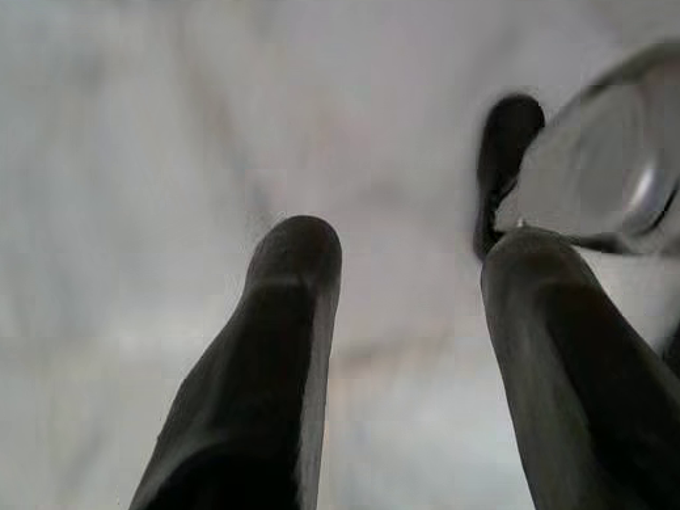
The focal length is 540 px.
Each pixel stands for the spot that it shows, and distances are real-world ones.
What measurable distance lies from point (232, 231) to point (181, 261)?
0.257 feet

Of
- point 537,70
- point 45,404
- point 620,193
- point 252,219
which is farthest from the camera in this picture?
point 45,404

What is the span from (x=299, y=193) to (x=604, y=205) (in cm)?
43.7

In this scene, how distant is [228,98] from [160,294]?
26.3 centimetres

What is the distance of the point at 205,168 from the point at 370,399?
1.174 feet

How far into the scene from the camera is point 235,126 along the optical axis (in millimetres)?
639

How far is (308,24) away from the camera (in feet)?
1.973

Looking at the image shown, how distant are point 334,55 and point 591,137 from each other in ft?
1.331

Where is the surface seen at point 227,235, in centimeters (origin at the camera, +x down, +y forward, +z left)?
(-2.5, 67.0, 13.9)

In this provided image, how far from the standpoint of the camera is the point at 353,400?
27.32 inches

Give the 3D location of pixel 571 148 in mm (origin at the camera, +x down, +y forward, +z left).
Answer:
(-60, 286, -130)

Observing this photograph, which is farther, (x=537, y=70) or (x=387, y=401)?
(x=387, y=401)

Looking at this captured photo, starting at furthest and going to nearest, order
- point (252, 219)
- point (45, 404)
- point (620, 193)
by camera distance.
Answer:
point (45, 404), point (252, 219), point (620, 193)

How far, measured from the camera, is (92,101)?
25.75 inches

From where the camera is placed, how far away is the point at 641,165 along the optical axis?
8.82 inches

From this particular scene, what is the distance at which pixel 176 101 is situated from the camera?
2.103 feet

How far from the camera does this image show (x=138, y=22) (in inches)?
24.66

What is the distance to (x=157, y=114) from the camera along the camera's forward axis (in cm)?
64.7

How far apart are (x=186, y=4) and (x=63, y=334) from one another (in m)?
0.453

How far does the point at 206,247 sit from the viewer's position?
676 mm

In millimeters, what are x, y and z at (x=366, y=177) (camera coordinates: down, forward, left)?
(-93, 632, -32)

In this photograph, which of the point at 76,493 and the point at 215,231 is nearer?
the point at 215,231
